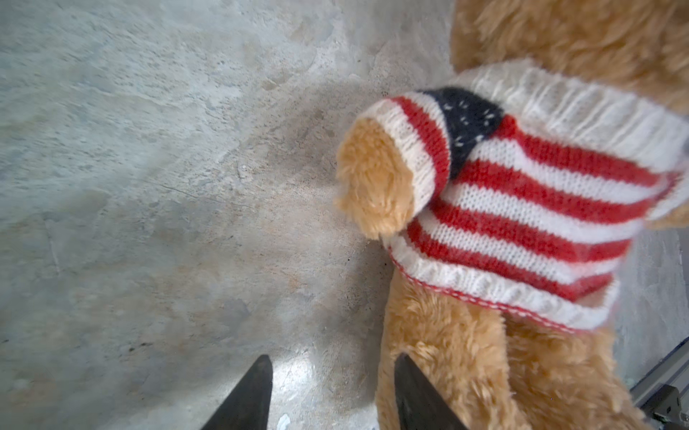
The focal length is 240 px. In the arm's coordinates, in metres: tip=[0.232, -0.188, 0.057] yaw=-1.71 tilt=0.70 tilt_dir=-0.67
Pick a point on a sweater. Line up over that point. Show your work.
Sweater: pixel (546, 160)
Spot straight below the gripper: (294, 332)
Offset right in the picture ≈ 0.073 m
Offset up in the picture ≈ 0.075 m
Picture right, in the arm's axes = (cos(yaw), sin(yaw)) = (cos(-1.71), sin(-1.71)) = (-0.139, -0.990)
Picture up, in the arm's axes = (-sin(yaw), cos(yaw)) = (0.990, -0.139)
Move = offset right × picture right + offset up × picture up = 0.073 × (-0.139, -0.990) + 0.075 × (0.990, -0.139) = (0.064, -0.083) m
New position = tip + move = (0.232, -0.188) + (0.064, -0.083) = (0.296, -0.271) m
Distance to move = √(0.064² + (-0.083)²) = 0.105 m
Lined up before moving (within 0.02 m)? 0.105 ≥ 0.02, so no
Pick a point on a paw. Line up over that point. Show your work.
Paw: pixel (374, 173)
Spot straight below the gripper: (294, 332)
Offset right in the picture ≈ 0.011 m
Offset up in the picture ≈ 0.069 m
Picture right, in the arm's axes = (cos(yaw), sin(yaw)) = (cos(-1.71), sin(-1.71)) = (-0.139, -0.990)
Picture up, in the arm's axes = (-sin(yaw), cos(yaw)) = (0.990, -0.139)
Move = offset right × picture right + offset up × picture up = 0.011 × (-0.139, -0.990) + 0.069 × (0.990, -0.139) = (0.067, -0.020) m
New position = tip + move = (0.232, -0.188) + (0.067, -0.020) = (0.299, -0.208) m
Distance to move = √(0.067² + (-0.020)²) = 0.070 m
Lined up before moving (within 0.02 m)? 0.070 ≥ 0.02, so no
